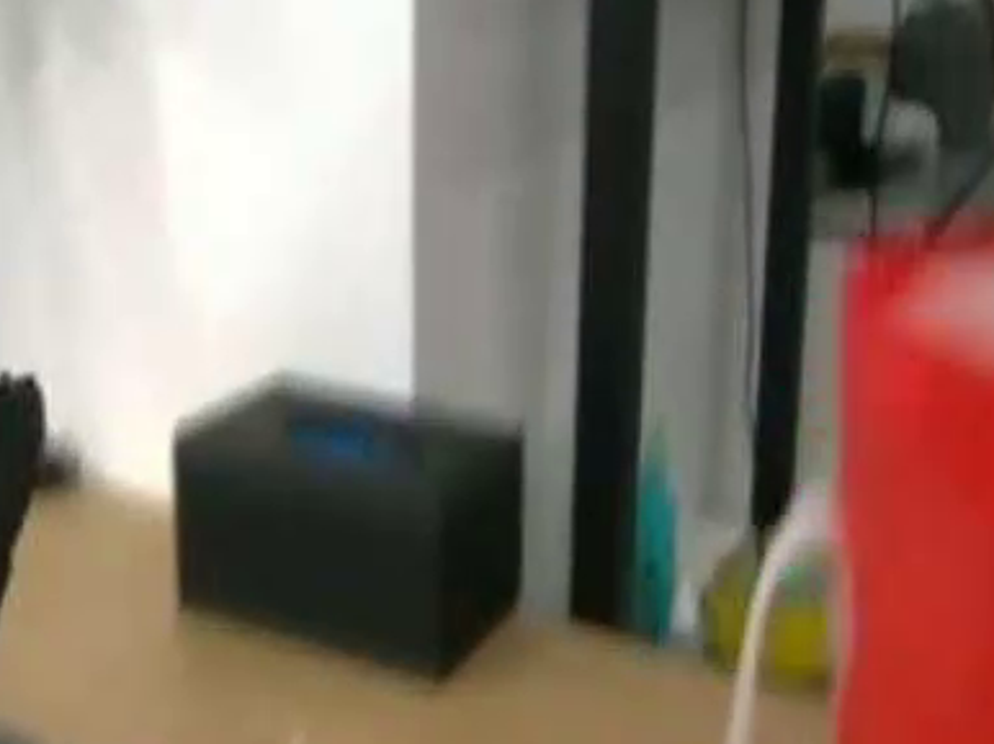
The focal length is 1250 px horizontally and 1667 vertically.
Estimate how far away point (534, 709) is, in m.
0.754
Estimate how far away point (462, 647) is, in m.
0.790
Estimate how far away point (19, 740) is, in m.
0.710
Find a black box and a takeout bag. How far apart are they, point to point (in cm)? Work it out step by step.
Black box: pixel (341, 516), depth ~ 76.9 cm
Takeout bag: pixel (959, 729), depth ~ 21.6 cm
Offset in the image plane ~ 16.1 cm
Depth offset = 76.9 - 21.6 = 55.3 cm
Distance = sqrt(offset in the image plane**2 + depth offset**2) = sqrt(16.1**2 + 55.3**2) = 57.6 cm
